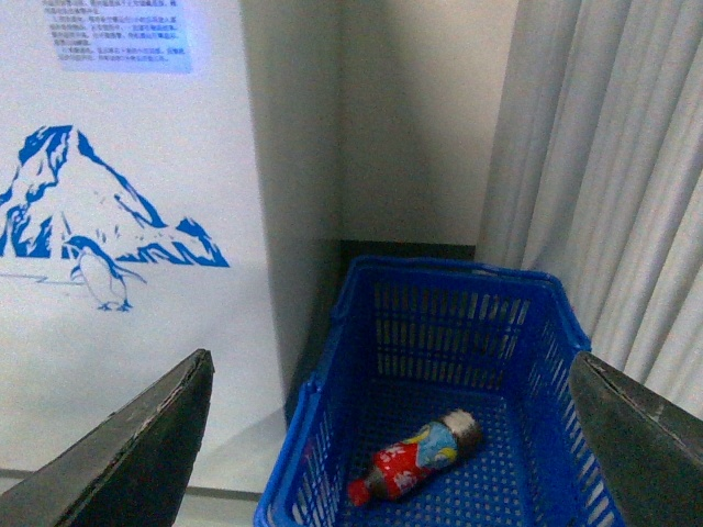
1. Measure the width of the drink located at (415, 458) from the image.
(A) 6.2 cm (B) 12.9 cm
A
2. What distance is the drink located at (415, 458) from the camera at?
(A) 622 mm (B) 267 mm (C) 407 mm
A
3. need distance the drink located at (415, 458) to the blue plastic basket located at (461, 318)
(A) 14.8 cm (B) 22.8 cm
B
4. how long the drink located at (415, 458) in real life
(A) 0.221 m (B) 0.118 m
A
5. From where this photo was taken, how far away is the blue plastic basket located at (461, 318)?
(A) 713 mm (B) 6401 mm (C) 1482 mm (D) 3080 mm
A
